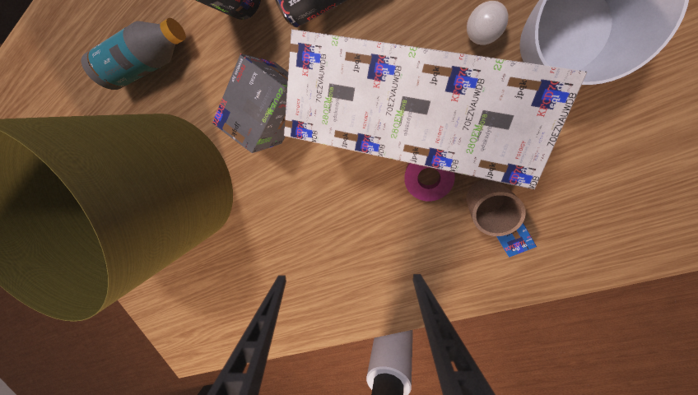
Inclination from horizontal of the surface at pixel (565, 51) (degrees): 0
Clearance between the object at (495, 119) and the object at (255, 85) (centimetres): 2.8
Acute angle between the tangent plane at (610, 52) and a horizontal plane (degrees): 79
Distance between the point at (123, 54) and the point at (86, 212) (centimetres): 25.9
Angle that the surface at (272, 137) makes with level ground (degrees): 90
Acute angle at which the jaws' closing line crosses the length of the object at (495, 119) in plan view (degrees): 10
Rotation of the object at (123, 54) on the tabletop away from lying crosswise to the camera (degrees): 18
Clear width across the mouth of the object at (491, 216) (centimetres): 5.1
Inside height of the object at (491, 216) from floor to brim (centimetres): 6.3
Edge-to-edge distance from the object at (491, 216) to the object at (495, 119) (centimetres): 2.7
